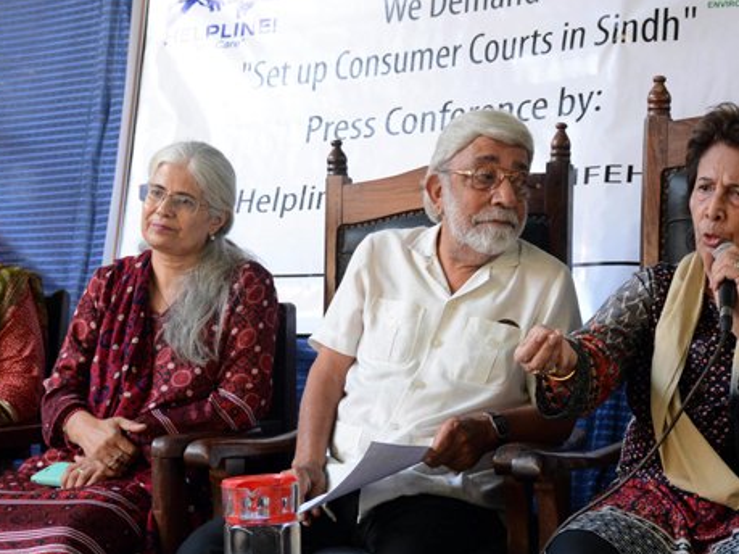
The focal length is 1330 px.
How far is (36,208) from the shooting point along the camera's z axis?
13.4 feet

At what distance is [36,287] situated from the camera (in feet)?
11.2

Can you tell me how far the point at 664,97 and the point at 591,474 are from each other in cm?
96

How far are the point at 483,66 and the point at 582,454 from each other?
1.27 m

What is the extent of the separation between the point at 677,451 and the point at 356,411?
0.67m

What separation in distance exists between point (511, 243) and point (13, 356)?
1.33m

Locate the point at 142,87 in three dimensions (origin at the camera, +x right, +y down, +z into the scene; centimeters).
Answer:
(-65, -54, 382)

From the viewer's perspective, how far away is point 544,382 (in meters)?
2.35

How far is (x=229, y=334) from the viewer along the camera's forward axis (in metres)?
2.94

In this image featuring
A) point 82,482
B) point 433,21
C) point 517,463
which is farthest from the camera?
point 433,21

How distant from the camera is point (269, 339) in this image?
116 inches

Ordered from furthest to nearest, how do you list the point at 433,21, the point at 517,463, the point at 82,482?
the point at 433,21 → the point at 82,482 → the point at 517,463

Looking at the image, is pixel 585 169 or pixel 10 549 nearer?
pixel 10 549

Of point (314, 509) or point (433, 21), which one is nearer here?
point (314, 509)

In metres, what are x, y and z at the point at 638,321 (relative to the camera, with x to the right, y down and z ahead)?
(0.50, 0.08, 2.47)

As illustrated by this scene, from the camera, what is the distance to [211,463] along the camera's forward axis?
2.54 m

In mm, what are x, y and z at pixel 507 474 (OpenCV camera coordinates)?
(237, 338, 2284)

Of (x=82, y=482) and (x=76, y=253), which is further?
(x=76, y=253)

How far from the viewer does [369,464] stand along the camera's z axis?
2.21 m

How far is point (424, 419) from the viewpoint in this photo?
259 cm

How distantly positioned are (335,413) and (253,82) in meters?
1.24

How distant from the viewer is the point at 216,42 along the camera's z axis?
3714 millimetres

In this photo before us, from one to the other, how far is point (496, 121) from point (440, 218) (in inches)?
10.1
